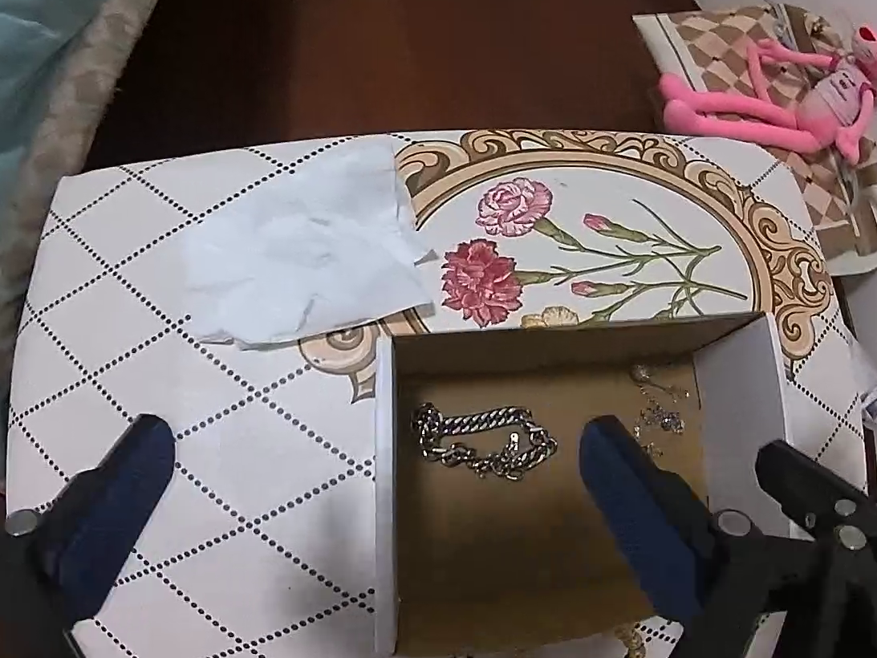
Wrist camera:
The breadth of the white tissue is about 5.2 inches.
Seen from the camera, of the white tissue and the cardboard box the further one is the white tissue.
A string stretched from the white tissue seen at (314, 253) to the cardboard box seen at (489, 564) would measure 7.2 inches.
